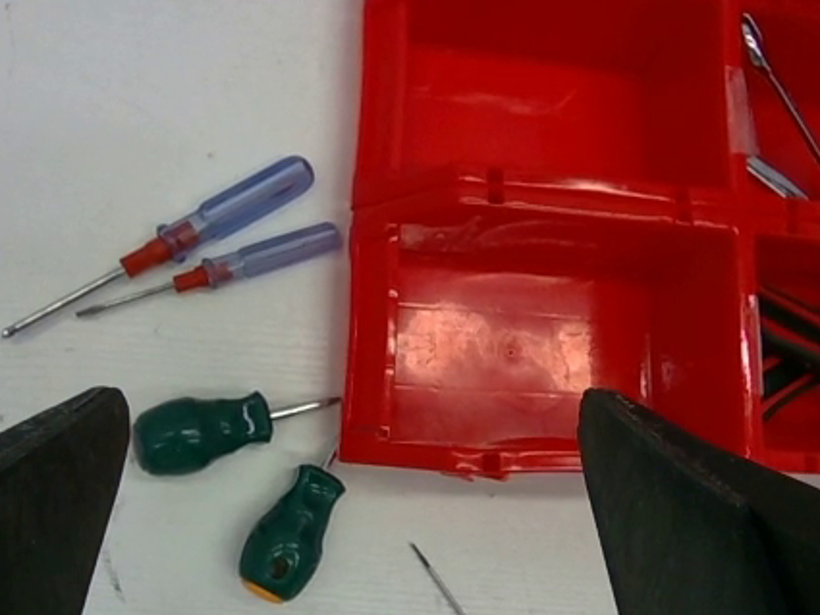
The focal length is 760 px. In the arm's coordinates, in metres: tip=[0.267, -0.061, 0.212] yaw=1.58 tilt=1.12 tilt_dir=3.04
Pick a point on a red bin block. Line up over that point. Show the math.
Red bin block: at (550, 332)
Spot straight below the gripper: (268, 456)
Offset right in the image ≈ 0.145 m
Offset up in the image ≈ 0.065 m
Image right, in the arm's axes = (cos(yaw), sin(yaw)) = (cos(1.58), sin(1.58)) = (-0.009, 1.000)
Image up, in the arm's axes = (-sin(yaw), cos(yaw)) = (-1.000, -0.009)
Move = offset right × image right + offset up × image up = 0.145 × (-0.009, 1.000) + 0.065 × (-1.000, -0.009) = (-0.066, 0.144) m
Target = tip + move = (0.267, -0.061) + (-0.066, 0.144) = (0.201, 0.083) m
Distance to move = √((-0.066)² + 0.144²) = 0.158 m
Lined up to begin with (within 0.02 m)? 0.158 ≥ 0.02, so no
